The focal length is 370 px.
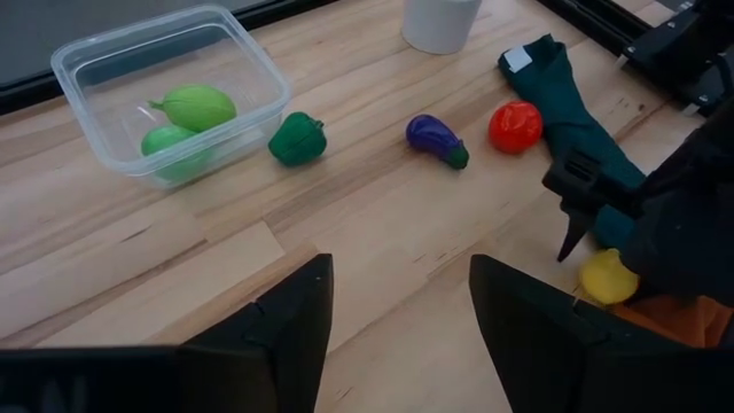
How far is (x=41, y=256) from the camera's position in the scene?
1.029ft

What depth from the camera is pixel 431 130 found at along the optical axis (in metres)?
0.389

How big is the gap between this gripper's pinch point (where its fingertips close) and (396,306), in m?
0.224

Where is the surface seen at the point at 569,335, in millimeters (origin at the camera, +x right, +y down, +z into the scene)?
(34, 21, 62)

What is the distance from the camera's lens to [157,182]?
1.140ft

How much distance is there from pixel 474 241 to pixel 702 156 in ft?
0.598

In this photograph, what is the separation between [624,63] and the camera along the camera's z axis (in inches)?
20.54

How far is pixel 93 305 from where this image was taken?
299 mm

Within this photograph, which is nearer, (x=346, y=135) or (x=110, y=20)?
(x=346, y=135)

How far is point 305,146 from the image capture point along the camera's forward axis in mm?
362

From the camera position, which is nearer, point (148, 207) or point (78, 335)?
point (78, 335)

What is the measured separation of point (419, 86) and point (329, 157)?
0.158 m

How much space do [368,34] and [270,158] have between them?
0.240 m

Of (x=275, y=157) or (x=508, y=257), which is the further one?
(x=275, y=157)

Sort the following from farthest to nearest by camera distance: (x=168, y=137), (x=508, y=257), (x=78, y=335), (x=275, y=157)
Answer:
(x=275, y=157) > (x=508, y=257) > (x=168, y=137) > (x=78, y=335)

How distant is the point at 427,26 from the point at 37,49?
0.470 metres

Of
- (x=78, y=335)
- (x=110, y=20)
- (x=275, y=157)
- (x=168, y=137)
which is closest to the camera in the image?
(x=78, y=335)

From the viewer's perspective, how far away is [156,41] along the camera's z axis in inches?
15.22

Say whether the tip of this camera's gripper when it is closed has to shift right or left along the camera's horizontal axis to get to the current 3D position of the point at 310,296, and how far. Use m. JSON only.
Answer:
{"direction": "left", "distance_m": 0.023}

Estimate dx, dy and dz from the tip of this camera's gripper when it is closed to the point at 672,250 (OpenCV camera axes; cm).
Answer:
(17.4, 0.6, 11.4)

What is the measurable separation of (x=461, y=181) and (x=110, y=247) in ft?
1.115

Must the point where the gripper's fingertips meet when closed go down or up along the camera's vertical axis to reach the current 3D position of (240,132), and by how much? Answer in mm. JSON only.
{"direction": "up", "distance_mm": 88}

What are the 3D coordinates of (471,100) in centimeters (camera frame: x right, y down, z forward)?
(12.7, -13.6, 46.0)

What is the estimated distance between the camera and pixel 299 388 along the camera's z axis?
74 millimetres

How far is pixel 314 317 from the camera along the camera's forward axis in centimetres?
8.2

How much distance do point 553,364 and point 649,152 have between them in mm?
501

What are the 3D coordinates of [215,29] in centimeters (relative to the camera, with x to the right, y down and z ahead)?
(-17.2, -20.2, 41.1)
